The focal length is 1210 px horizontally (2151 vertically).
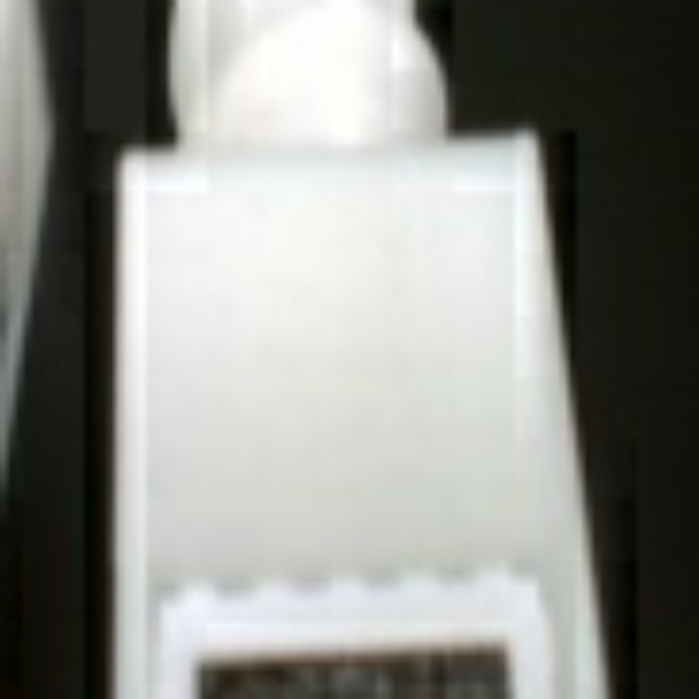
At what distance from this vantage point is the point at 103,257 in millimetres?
158

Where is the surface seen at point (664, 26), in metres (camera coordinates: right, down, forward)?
(0.045, -0.026, 0.176)

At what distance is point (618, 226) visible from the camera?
167 mm

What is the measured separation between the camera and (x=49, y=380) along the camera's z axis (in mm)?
153

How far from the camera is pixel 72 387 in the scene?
0.153m

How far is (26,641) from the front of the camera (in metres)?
0.143

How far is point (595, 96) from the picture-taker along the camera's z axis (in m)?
0.172

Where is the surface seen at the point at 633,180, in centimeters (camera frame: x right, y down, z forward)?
(3.9, -1.3, 16.9)

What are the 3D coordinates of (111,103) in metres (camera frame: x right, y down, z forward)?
(-0.033, -0.019, 0.164)

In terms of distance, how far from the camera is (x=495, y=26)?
17.4 cm

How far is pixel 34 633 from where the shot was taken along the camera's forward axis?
143 millimetres

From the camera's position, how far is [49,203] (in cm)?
16.0
